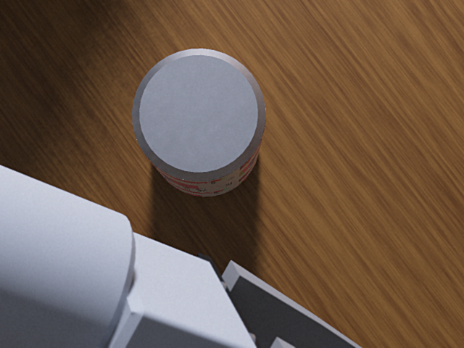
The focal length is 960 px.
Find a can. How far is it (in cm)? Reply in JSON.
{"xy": [200, 121], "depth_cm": 46.9}
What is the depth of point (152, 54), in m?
0.596
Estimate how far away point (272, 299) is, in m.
0.332
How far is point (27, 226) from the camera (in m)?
0.259
